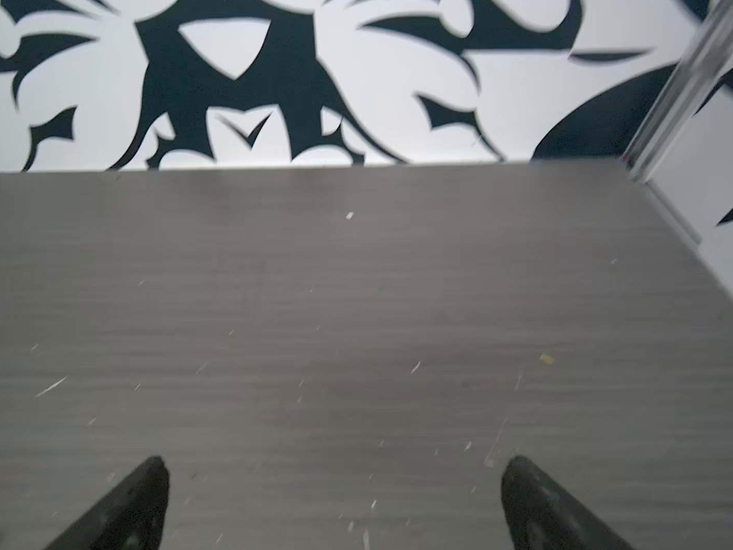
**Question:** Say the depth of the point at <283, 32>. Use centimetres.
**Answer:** 43.4 cm

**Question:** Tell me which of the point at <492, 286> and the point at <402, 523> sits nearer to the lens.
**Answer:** the point at <402, 523>

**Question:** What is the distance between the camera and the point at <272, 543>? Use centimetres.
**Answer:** 24.2 cm

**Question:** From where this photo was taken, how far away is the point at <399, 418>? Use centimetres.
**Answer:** 30.0 cm

